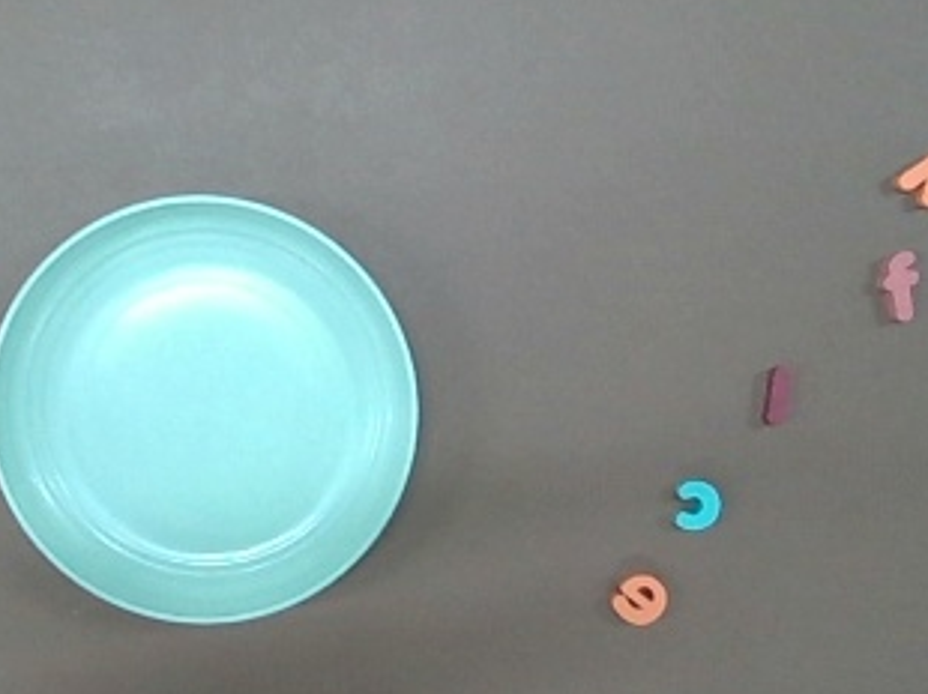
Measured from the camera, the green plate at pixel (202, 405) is 54.8 cm away.
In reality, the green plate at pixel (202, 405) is 19.8 cm wide.
